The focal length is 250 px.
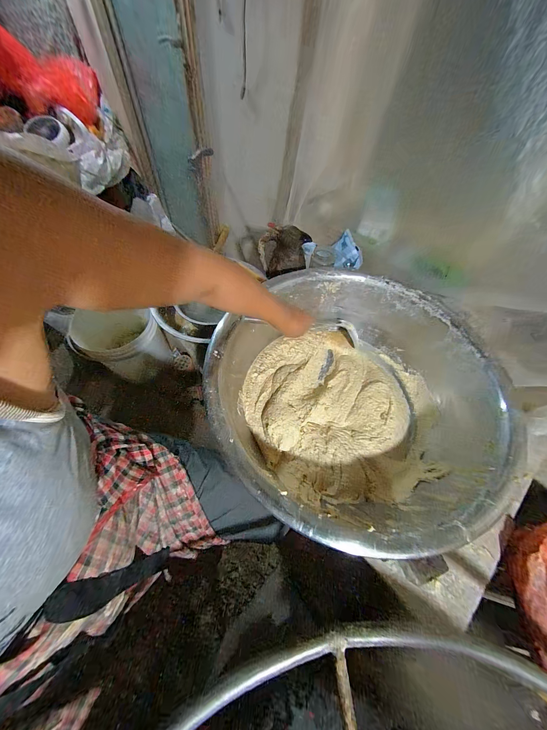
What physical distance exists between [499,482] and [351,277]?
1.686 feet

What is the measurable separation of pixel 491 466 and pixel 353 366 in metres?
0.35

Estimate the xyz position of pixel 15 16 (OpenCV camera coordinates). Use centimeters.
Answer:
(-151.2, -204.1, 145.1)

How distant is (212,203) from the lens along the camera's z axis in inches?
48.30

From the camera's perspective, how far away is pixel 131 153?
5.120ft

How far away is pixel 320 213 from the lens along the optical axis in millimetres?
810

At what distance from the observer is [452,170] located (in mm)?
560

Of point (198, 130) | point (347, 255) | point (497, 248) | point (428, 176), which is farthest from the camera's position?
point (198, 130)

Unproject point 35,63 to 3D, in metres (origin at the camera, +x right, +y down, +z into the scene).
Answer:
(-1.221, -1.546, 1.269)

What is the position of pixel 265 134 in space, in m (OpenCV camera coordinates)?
(-0.027, -0.743, 0.799)

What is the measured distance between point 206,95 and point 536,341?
1294mm

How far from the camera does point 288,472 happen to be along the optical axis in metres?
0.51

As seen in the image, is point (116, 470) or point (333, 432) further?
point (333, 432)

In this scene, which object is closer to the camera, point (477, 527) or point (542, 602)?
point (477, 527)

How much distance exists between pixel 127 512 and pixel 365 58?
0.91 m

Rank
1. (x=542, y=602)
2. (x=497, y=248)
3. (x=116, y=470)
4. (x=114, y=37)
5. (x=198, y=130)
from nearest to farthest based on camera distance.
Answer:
1. (x=116, y=470)
2. (x=542, y=602)
3. (x=497, y=248)
4. (x=198, y=130)
5. (x=114, y=37)

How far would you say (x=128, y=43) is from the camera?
1.10 meters

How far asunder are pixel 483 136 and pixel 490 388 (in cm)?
49.7

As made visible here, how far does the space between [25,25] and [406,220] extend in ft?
8.34

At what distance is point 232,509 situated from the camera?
1.492ft

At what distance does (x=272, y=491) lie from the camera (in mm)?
375

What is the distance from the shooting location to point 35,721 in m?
0.30

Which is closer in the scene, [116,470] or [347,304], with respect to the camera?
[116,470]
